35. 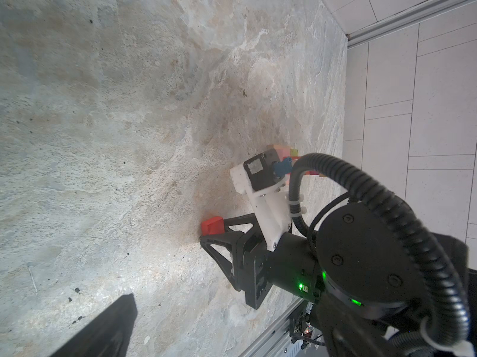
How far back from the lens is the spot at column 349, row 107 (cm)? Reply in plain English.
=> 76.1cm or so.
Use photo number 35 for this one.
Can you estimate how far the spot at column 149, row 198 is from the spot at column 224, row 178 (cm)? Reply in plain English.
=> approx 11.7cm
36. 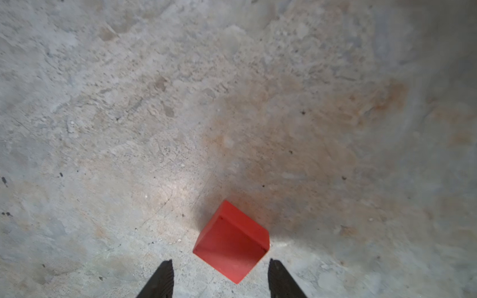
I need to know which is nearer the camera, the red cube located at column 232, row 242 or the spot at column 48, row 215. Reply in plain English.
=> The red cube located at column 232, row 242 is closer to the camera.
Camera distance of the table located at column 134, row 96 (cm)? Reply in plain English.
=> It's about 9.9cm away.
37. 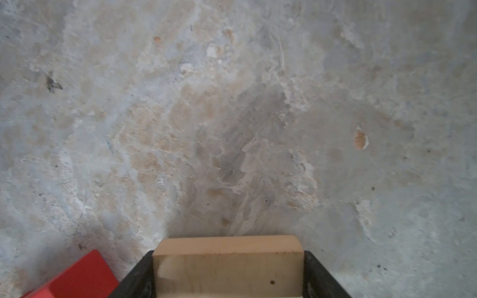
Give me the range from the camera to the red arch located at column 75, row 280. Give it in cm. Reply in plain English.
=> I'd estimate 8.2cm.
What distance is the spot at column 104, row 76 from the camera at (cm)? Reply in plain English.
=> 9.9cm.
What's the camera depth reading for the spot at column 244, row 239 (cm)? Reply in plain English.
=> It's 9.5cm away.
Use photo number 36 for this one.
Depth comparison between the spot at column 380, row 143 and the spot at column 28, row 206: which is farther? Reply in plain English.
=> The spot at column 28, row 206 is more distant.
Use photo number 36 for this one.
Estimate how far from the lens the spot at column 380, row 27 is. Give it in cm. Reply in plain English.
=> 8.6cm from the camera.
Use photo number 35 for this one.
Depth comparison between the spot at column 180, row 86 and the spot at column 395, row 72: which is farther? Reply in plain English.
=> the spot at column 395, row 72
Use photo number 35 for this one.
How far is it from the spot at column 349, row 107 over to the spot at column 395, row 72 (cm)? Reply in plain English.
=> The distance is about 14.4cm.
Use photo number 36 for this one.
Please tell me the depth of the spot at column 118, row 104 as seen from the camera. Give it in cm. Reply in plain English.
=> Its depth is about 10.0cm.
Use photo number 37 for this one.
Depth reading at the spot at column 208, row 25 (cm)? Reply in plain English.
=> Its depth is about 10.0cm.
